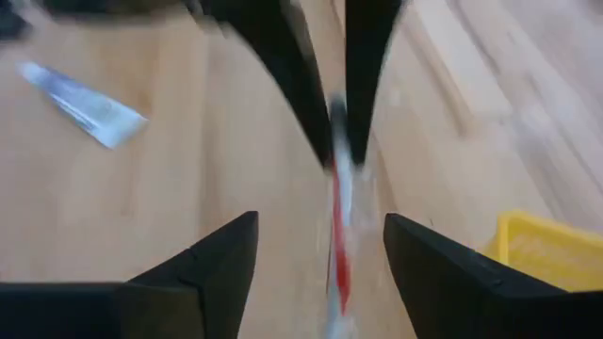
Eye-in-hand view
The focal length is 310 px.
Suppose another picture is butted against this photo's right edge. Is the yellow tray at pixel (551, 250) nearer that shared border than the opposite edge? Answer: yes
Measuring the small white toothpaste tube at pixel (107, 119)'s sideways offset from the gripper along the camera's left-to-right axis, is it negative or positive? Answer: negative
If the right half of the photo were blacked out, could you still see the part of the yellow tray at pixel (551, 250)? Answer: no
